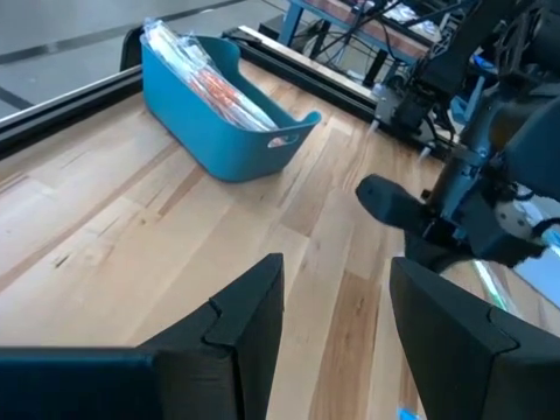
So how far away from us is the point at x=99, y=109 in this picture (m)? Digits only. 0.434
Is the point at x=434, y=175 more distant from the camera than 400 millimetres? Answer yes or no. Yes
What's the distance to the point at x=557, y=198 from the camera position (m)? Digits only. 0.246
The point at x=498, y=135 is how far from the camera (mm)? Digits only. 276
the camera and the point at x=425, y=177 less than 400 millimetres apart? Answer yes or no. No
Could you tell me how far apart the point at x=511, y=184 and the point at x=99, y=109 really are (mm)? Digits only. 429
